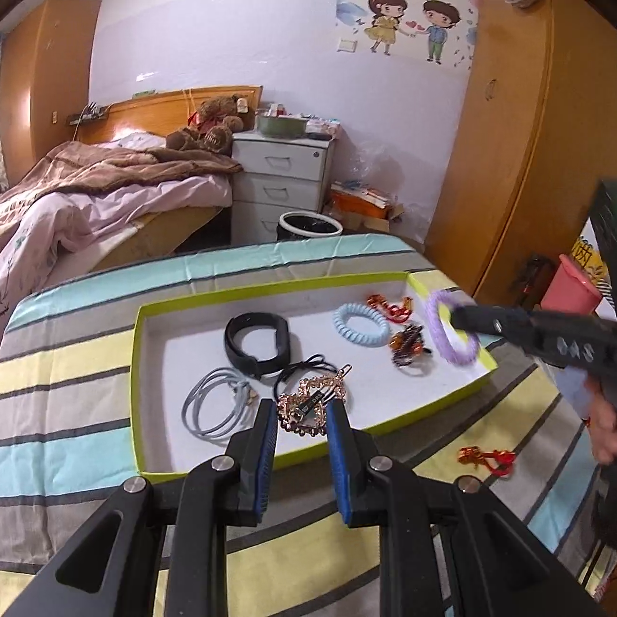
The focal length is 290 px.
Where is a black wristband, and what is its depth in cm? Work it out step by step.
Location: (252, 367)
Edges: (225, 348), (289, 343)
Size in the image = sqrt((289 - 225)**2 + (348 - 343)**2) = 64 px
Actual size ~ 5.0 cm
Distance = focal length * actual size / size in the image = 290 * 5.0 / 64 = 22.7 cm
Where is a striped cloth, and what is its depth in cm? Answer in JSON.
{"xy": [81, 435], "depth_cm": 15.6}
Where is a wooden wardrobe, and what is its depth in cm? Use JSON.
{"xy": [510, 182], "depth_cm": 63.6}
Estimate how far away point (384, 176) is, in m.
1.380
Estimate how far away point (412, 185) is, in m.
1.380
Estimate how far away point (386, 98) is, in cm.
110.1
